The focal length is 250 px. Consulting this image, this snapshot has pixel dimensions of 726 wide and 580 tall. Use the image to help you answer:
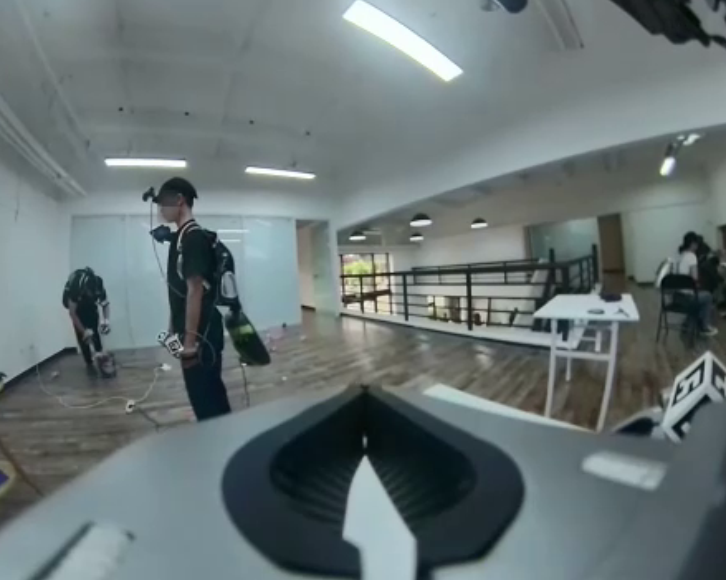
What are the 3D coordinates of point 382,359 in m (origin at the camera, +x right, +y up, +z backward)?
(0.220, -0.773, -2.750)

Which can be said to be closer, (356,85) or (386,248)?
(356,85)

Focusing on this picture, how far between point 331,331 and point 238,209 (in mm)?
2696

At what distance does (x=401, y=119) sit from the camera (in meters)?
3.521

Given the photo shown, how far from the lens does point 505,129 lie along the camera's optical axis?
2384 millimetres

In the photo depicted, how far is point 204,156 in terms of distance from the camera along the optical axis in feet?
11.771

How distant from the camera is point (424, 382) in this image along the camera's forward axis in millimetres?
2118

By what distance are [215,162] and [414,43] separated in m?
3.879

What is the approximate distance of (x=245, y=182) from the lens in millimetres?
4068

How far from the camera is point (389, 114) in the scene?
132.94 inches

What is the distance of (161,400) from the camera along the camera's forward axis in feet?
5.693

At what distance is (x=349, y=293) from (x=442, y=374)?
317.4 cm

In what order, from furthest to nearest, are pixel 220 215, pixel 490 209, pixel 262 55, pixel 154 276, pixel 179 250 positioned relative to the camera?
pixel 490 209, pixel 220 215, pixel 154 276, pixel 262 55, pixel 179 250

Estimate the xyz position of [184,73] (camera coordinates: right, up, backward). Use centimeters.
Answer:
(-202.1, 242.0, -187.0)

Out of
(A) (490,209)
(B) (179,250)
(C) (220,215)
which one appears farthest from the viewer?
(A) (490,209)

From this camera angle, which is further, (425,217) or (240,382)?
(425,217)

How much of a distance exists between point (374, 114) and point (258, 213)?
2.630 m

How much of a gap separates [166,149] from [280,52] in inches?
101.14

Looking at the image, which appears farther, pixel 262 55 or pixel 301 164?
pixel 301 164

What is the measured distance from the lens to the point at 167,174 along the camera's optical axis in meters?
3.274

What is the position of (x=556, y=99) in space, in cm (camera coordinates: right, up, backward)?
(209.4, 198.7, -186.8)

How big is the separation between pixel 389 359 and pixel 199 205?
3.847 meters

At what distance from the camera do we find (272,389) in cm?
211.8
